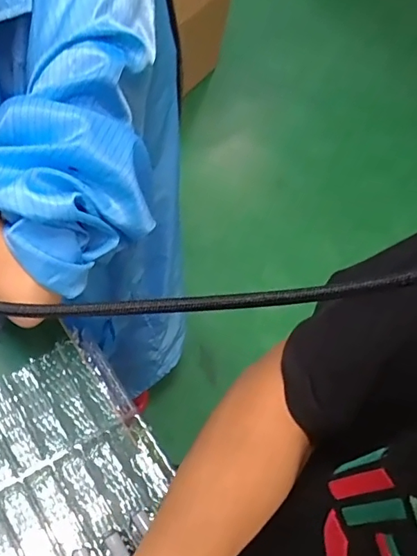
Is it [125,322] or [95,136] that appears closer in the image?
[95,136]

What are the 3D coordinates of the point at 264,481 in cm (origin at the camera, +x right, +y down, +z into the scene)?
(3.5, 13.1, 29.7)

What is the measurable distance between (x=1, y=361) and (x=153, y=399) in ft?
2.636

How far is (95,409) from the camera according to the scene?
40.7 cm

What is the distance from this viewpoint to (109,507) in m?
0.363

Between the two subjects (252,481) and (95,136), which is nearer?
(252,481)

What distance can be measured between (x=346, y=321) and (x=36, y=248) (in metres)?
0.210

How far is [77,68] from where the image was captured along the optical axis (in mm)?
373

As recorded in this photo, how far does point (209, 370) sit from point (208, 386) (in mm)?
67

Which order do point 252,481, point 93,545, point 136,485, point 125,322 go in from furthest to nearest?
point 125,322, point 136,485, point 93,545, point 252,481

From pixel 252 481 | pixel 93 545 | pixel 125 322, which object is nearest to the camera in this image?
pixel 252 481

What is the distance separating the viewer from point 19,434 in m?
0.379

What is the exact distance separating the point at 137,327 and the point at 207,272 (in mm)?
890

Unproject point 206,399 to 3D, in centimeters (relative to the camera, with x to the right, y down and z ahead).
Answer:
(-1.0, 32.4, 122.9)

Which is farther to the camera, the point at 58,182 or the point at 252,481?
the point at 58,182

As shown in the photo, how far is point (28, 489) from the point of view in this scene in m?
0.353

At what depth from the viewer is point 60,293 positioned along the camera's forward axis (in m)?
0.360

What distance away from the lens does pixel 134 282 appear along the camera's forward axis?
0.759 meters

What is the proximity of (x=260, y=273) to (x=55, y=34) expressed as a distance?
1399mm

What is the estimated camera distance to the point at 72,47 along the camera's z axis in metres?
0.374

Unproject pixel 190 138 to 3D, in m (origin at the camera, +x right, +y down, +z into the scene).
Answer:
(-0.095, -0.471, 1.953)

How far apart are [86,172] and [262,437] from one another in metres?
0.219

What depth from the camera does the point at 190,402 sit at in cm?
121.3
